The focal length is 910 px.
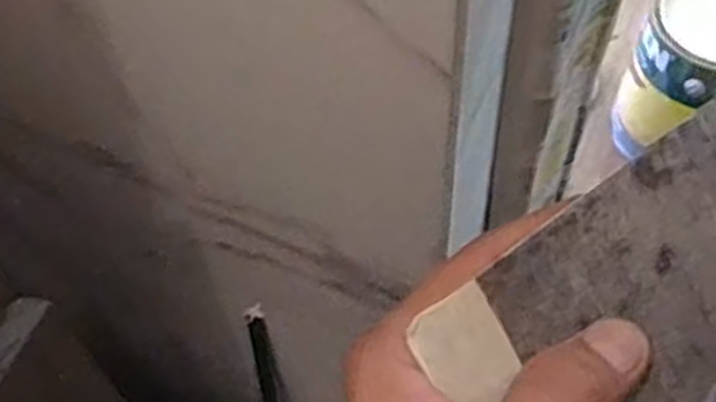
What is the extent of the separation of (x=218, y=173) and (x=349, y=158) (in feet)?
0.23

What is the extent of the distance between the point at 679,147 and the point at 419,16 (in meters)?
0.08

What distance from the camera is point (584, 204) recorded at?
9.61 inches

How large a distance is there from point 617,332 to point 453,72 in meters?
0.09

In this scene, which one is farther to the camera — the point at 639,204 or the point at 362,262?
the point at 362,262

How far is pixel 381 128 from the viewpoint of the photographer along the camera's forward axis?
12.18 inches

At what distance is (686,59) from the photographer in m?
0.99

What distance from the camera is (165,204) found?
1.364 feet

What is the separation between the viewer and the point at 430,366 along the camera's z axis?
24.4cm

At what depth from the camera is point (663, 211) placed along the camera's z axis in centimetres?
24.2

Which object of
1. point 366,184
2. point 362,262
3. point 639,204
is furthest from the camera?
point 362,262

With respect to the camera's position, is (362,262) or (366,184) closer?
(366,184)

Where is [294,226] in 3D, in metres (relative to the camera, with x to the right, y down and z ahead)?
(-0.028, 0.011, 0.389)

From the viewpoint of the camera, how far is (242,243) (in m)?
0.42

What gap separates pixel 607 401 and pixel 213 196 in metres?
0.22

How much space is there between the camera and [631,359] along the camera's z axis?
0.23 meters

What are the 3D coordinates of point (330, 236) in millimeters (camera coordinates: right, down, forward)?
(-12, 16, 384)

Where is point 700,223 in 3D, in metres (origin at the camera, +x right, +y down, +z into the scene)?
(0.090, 0.006, 0.241)

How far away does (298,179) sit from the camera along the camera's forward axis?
36.0cm

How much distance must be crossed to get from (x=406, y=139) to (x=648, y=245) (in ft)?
0.31

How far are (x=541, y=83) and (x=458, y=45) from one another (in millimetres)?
84

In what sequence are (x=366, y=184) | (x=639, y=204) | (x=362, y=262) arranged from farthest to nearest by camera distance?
(x=362, y=262) > (x=366, y=184) > (x=639, y=204)
